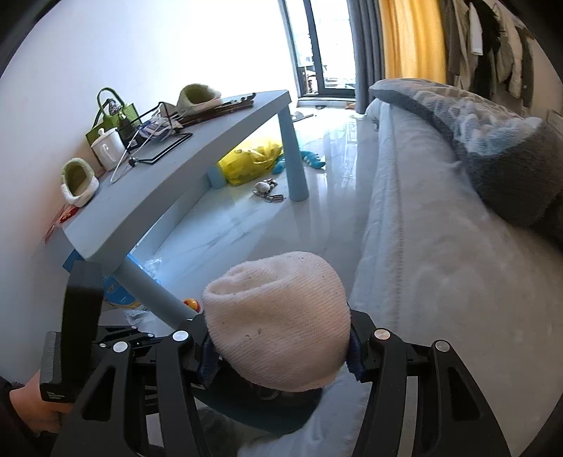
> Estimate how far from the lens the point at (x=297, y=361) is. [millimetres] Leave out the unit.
64
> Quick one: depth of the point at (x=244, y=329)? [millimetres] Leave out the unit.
68
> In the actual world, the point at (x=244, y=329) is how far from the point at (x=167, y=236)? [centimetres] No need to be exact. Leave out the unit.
100
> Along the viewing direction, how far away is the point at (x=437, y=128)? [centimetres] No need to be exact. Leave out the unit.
30
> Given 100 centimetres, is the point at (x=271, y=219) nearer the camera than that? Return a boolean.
True
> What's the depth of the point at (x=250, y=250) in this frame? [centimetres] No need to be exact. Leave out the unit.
78
